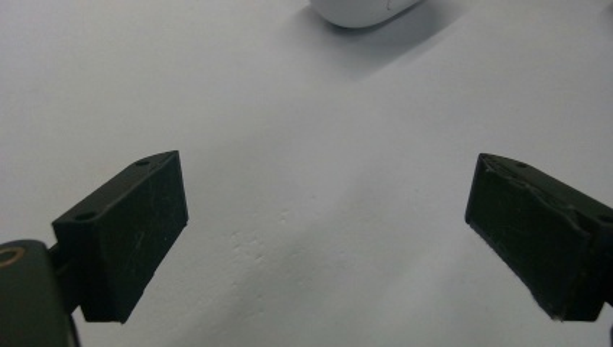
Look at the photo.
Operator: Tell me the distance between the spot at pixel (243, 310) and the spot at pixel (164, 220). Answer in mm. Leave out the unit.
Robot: 72
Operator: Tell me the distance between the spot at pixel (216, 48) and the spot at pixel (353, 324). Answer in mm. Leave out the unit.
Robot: 205
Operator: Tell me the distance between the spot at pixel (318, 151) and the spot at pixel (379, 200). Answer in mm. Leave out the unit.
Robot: 45
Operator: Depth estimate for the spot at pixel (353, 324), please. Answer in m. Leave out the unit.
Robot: 0.136
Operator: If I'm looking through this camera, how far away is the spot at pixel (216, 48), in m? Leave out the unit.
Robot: 0.232
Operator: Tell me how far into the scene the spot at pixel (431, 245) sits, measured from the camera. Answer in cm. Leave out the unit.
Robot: 15.5
